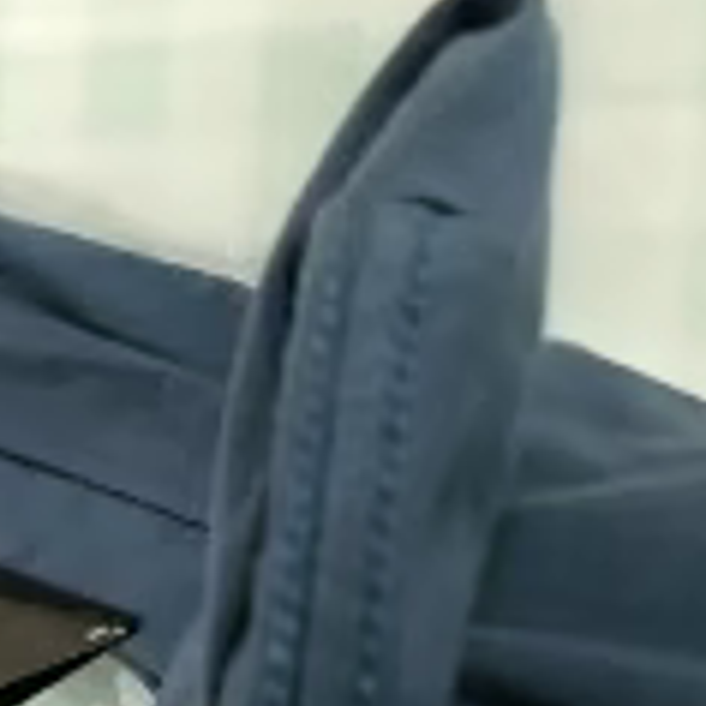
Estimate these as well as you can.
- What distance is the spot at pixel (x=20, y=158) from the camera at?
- ~0.54 m.
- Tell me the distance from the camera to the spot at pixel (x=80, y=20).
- ~0.54 m.
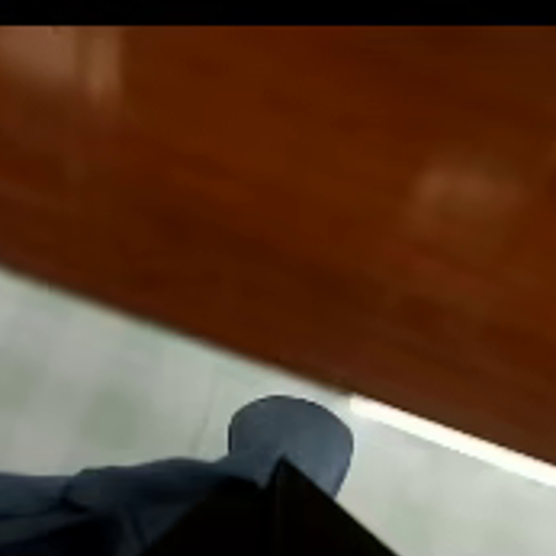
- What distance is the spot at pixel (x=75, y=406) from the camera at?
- ~0.52 m.
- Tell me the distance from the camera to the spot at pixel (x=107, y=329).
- ~0.56 m.
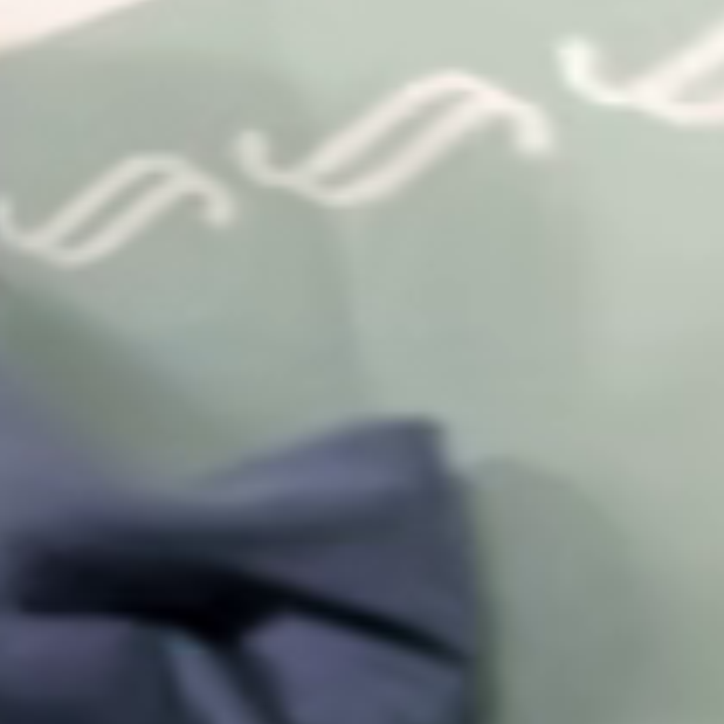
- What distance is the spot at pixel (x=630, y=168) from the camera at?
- ~0.14 m.
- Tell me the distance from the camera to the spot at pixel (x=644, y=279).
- ~0.14 m.
